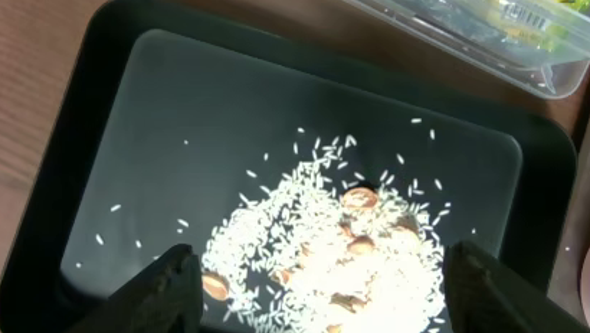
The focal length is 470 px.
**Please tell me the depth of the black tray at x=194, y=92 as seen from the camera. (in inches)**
11.0 inches

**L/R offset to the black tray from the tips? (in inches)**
left 2.9 inches

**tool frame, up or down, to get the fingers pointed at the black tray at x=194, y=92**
down

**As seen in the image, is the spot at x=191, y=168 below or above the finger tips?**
above

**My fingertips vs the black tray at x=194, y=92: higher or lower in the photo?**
lower

